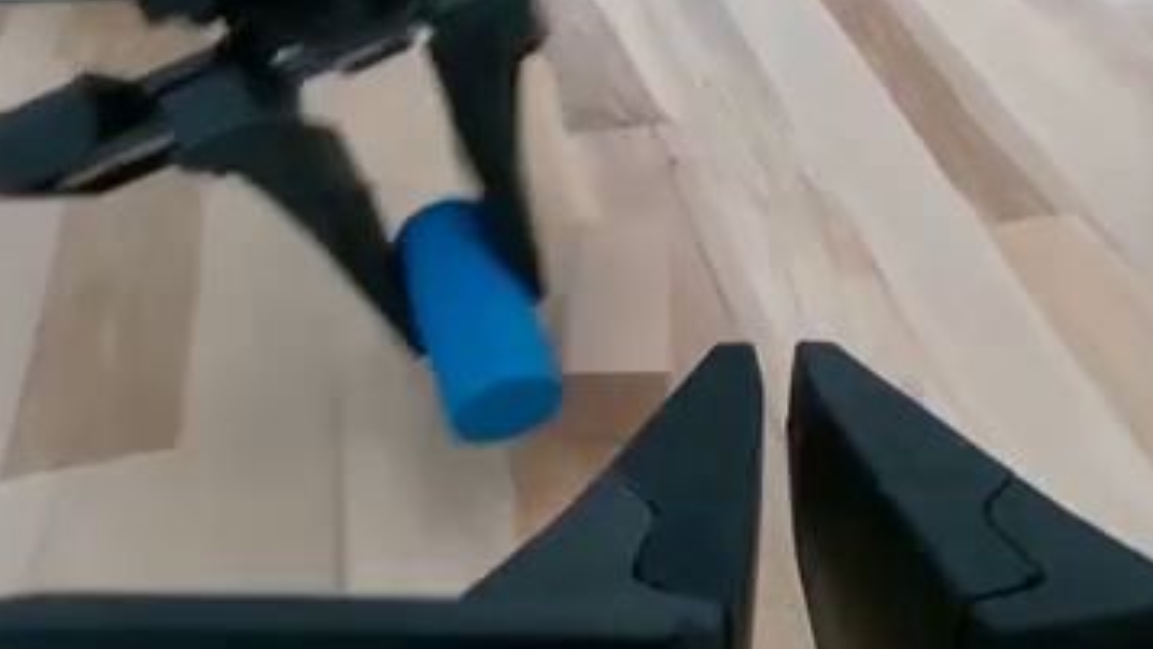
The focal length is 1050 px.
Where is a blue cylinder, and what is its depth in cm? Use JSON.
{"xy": [476, 311], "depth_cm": 26.3}
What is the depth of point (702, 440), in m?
0.080
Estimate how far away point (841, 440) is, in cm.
8.1
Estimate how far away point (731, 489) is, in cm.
7.2
